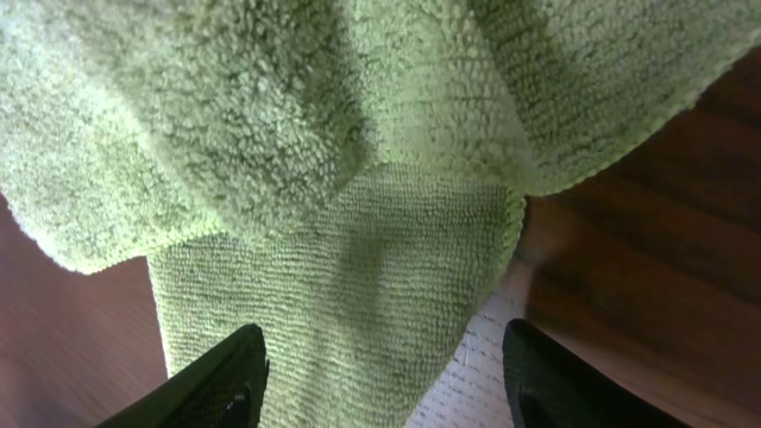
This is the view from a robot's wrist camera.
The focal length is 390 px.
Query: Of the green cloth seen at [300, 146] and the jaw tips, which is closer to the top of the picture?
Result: The green cloth seen at [300, 146] is nearer the top of the picture than the jaw tips.
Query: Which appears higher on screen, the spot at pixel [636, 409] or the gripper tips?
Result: The gripper tips are higher in the photo.
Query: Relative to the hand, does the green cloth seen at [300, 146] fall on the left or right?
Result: It's left for the green cloth seen at [300, 146].
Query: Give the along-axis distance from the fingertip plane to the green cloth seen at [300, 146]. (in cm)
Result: Estimated 0.6 centimeters.
